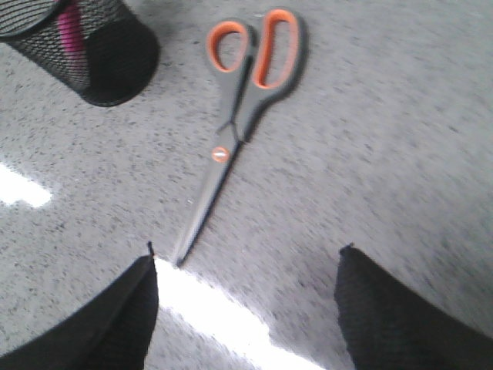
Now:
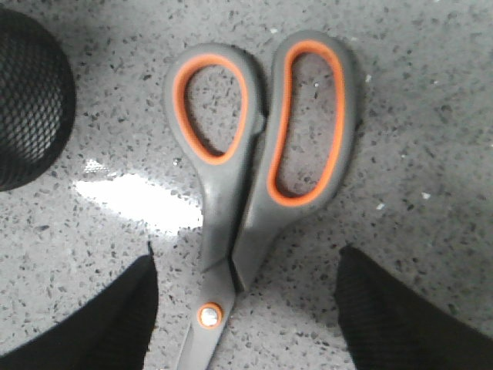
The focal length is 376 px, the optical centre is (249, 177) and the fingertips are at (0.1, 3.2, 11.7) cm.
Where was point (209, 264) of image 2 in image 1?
[221, 124]
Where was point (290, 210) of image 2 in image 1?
[267, 91]
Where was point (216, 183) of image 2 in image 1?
[227, 81]
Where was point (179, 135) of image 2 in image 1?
[209, 61]
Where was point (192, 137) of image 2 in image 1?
[217, 62]
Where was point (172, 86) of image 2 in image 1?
[208, 39]
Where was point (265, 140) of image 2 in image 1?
[255, 59]
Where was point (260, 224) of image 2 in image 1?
[249, 100]
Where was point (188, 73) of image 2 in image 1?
[217, 33]
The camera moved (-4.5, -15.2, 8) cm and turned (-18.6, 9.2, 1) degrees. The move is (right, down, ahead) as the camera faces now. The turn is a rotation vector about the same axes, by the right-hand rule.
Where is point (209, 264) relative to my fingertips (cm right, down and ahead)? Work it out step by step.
Match in image 1: (221, 124)
Lens distortion: small
Corrected for the turn = (221, 124) rotated by (18.6, -9.2, -1) degrees = (150, -14)
Disparity in y = -14 - 264 = -278 px
Pixels from centre = -14 - 177 = -191 px
Depth = (focal length * move down - pixels from centre * move ahead) / disparity = (376 * (-15.2) - (-191) * 8) / (-278) = (-5715.2 - (-1528)) / (-278) = -4187.2 / (-278) = 15.1 cm
Right of the camera = (x - centre x) * depth / focal length = (209 - 249) * 15.1 / 376 = -1.6 cm
Down from the camera = (y - centre y) * depth / focal length = (264 - 177) * 15.1 / 376 = 3.5 cm
Offset = (right, down, depth) - fingertips = (-1.6, 3.5, 15.1) - (0.1, 3.2, 11.7) = (-1.7, 0.3, 3.4) cm
Between the fingers? no
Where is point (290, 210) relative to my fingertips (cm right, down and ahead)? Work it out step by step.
Match in image 1: (267, 91)
Lens distortion: small
Corrected for the turn = (267, 91) rotated by (18.6, -9.2, -1) degrees = (201, -54)
Disparity in y = -54 - 210 = -264 px
Pixels from centre = -54 - 177 = -231 px
Depth = (focal length * move down - pixels from centre * move ahead) / disparity = (376 * (-15.2) - (-231) * 8) / (-264) = (-5715.2 - (-1848)) / (-264) = -3867.2 / (-264) = 14.6 cm
Right of the camera = (x - centre x) * depth / focal length = (290 - 249) * 14.6 / 376 = 1.6 cm
Down from the camera = (y - centre y) * depth / focal length = (210 - 177) * 14.6 / 376 = 1.3 cm
Offset = (right, down, depth) - fingertips = (1.6, 1.3, 14.6) - (0.1, 3.2, 11.7) = (1.5, -1.9, 2.9) cm
Between the fingers? no
